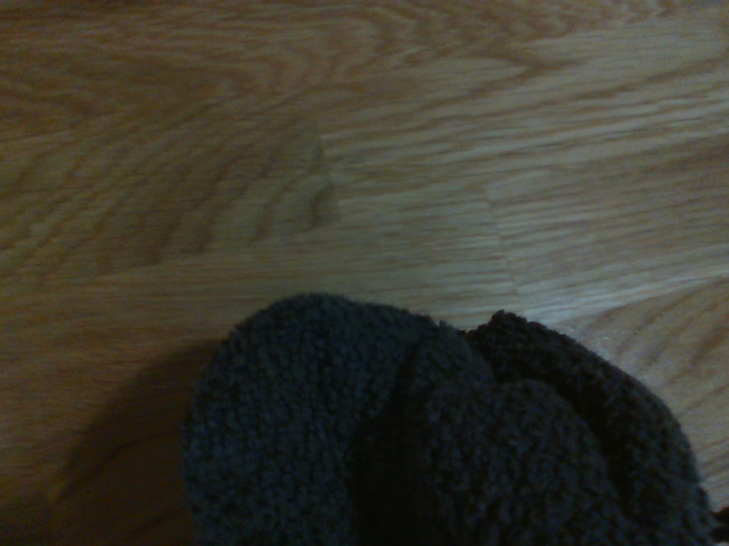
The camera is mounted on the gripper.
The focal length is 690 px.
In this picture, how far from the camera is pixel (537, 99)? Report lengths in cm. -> 24.7 centimetres.
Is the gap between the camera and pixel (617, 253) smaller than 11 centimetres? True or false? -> False.
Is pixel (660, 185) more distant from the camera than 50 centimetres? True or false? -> False.
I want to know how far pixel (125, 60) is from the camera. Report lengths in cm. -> 23.3 centimetres.
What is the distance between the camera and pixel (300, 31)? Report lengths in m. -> 0.243 metres.
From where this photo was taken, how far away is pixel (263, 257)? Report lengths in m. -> 0.221 metres.
